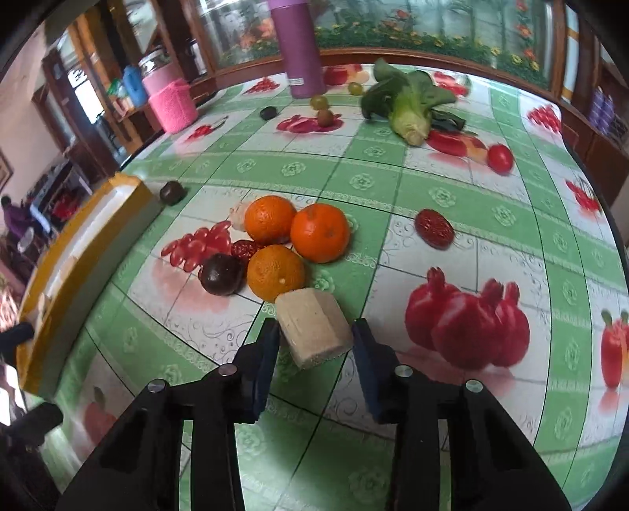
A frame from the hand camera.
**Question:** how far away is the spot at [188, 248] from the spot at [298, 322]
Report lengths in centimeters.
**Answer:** Best guess: 12.9 cm.

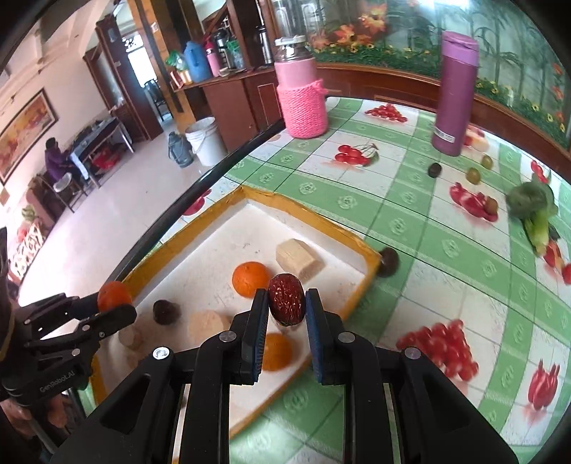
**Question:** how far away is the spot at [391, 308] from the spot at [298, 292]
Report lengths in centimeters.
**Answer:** Best guess: 10.8 cm.

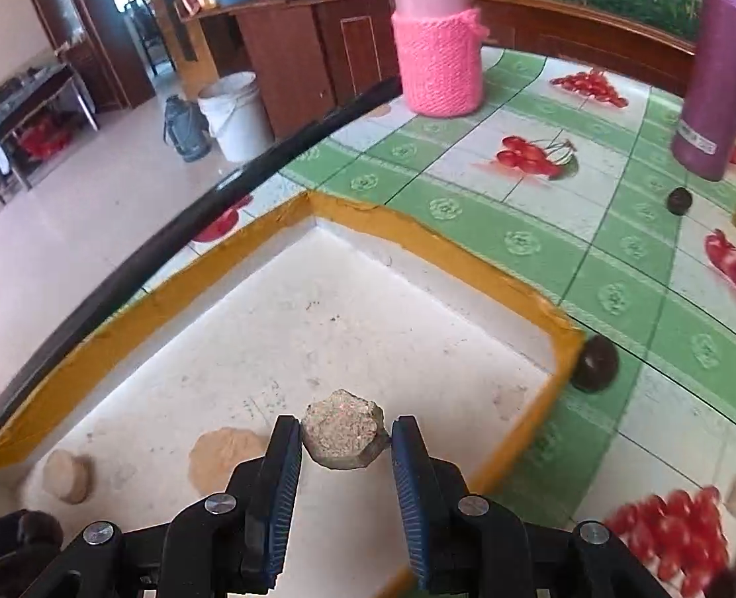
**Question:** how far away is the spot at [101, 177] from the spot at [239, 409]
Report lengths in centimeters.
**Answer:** Best guess: 261.1 cm.

